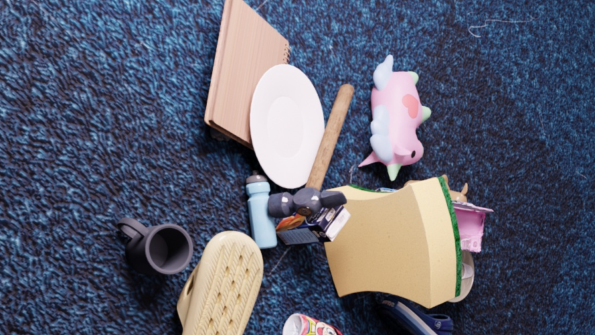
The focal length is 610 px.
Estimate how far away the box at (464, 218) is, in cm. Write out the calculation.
Opposite edges: (376, 189), (485, 221)
Physical size ≈ 20.9 cm
Size in pixels = √((485 - 376)² + (221 - 189)²) = 114 px
Depth = focal length · physical size / size in pixels = 610 · 20.9 / 114 = 111.8 cm
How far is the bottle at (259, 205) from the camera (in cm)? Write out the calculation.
Opposite edges: (255, 170), (265, 248)
Physical size ≈ 13.0 cm
Size in pixels = √((265 - 255)² + (248 - 170)²) = 79 px
Depth = focal length · physical size / size in pixels = 610 · 13.0 / 79 = 100.4 cm
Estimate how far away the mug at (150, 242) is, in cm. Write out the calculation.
Opposite edges: (125, 245), (193, 245)
Physical size ≈ 9.6 cm
Size in pixels = 193 - 125 = 68 px
Depth = focal length · physical size / size in pixels = 610 · 9.6 / 68 = 86.1 cm
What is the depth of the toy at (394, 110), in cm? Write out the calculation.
Opposite edges: (407, 71), (390, 180)
Physical size ≈ 21.2 cm
Size in pixels = √((407 - 390)² + (180 - 71)²) = 110 px
Depth = focal length · physical size / size in pixels = 610 · 21.2 / 110 = 117.6 cm
